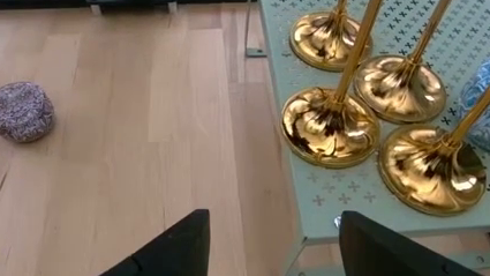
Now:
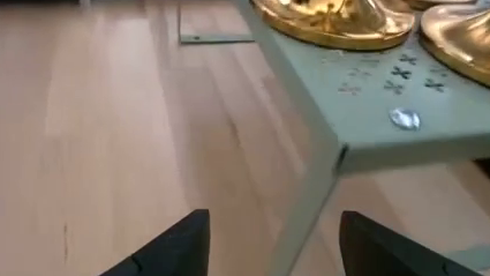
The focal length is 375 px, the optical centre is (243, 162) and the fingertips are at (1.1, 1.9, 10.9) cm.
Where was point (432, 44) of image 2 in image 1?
[383, 162]
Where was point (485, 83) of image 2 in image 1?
[400, 198]
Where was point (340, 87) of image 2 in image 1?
[314, 198]
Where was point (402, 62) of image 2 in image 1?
[358, 177]
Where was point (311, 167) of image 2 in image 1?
[293, 236]
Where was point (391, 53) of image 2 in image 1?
[354, 169]
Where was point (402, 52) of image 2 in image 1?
[362, 167]
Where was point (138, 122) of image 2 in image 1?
[211, 133]
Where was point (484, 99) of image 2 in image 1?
[399, 208]
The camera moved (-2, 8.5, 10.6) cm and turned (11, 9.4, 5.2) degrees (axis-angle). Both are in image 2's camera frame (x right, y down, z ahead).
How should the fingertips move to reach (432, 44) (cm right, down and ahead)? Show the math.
Match in image 1: (383, 162)
Lens distortion: small
Corrected for the turn = (383, 162) rotated by (-11, -9.4, -5.2) degrees = (321, 224)
Disparity in y = 224 − 44 = 180 px
Pixels from centre = 224 − 162 = 62 px
Depth = (focal length × move down − pixels from centre × move ahead) / disparity = (375 × 8.5 − 62 × 10.6) / 180 = (3187.5 − 657.2) / 180 = 2530.3 / 180 = 14.1 cm
Right of the camera = (x − centre x) × depth / focal length = (432 − 243) × 14.1 / 375 = 7.1 cm
Down from the camera = (y − centre y) × depth / focal length = (44 − 162) × 14.1 / 375 = -4.4 cm
Offset = (right, down, depth) − fingertips = (7.1, -4.4, 14.1) − (1.1, 1.9, 10.9) = (6.0, -6.3, 3.2) cm
Between the fingers? no
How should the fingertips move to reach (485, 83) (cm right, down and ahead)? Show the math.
Match in image 1: (400, 198)
Lens distortion: small
Corrected for the turn = (400, 198) rotated by (-11, -9.4, -5.2) degrees = (341, 257)
Disparity in y = 257 − 83 = 174 px
Pixels from centre = 257 − 162 = 95 px
Depth = (focal length × move down − pixels from centre × move ahead) / disparity = (375 × 8.5 − 95 × 10.6) / 174 = (3187.5 − 1007) / 174 = 2180.5 / 174 = 12.5 cm
Right of the camera = (x − centre x) × depth / focal length = (485 − 243) × 12.5 / 375 = 8.1 cm
Down from the camera = (y − centre y) × depth / focal length = (83 − 162) × 12.5 / 375 = -2.6 cm
Offset = (right, down, depth) − fingertips = (8.1, -2.6, 12.5) − (1.1, 1.9, 10.9) = (7.0, -4.5, 1.6) cm
Between the fingers? no
